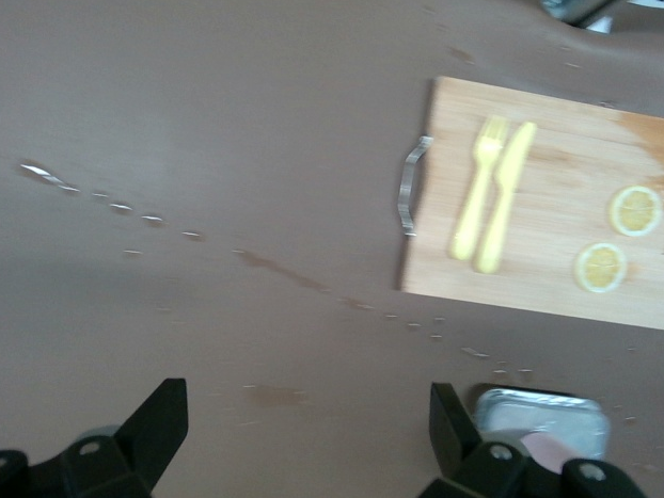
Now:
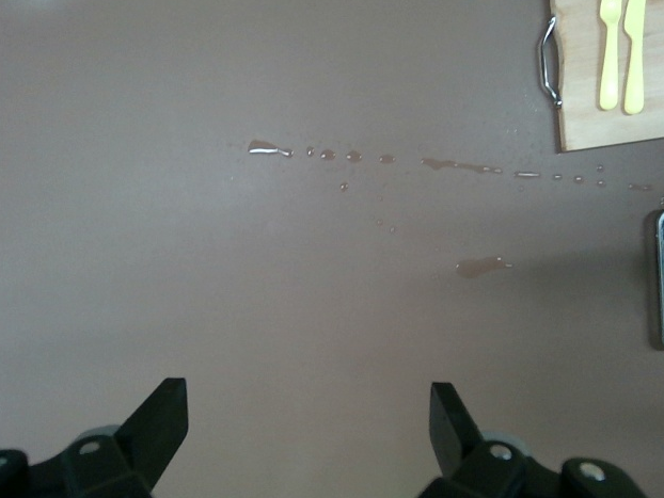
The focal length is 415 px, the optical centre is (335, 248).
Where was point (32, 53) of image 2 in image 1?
out of view
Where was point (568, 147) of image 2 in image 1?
[407, 288]
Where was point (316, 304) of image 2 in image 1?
[55, 388]
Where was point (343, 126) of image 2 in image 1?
[151, 179]
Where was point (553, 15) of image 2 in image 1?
[426, 134]
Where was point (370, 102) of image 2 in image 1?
[193, 162]
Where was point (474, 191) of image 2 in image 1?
[290, 305]
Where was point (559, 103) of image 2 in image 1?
[410, 235]
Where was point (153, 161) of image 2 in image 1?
out of view
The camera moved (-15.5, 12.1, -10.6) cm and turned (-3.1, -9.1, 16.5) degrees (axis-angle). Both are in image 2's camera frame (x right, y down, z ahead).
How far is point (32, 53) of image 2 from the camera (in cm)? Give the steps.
Match in image 1: out of view, so can't triangulate
Depth by eye ~ 59.0 cm
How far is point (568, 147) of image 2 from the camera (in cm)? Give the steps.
Match in image 1: (407, 288)
Lens distortion: small
With the camera's turn undone = (407, 288) rotated by (3.1, 9.1, -16.5) degrees = (482, 234)
Disparity in y = 234 - 147 = 87 px
Pixels from centre = 234 - 248 = -14 px
Depth = (focal length * move down - pixels from centre * move ahead) / disparity = (415 * 12.1 - (-14) * (-10.6)) / 87 = (5021.5 - 148.4) / 87 = 4873.1 / 87 = 56.0 cm
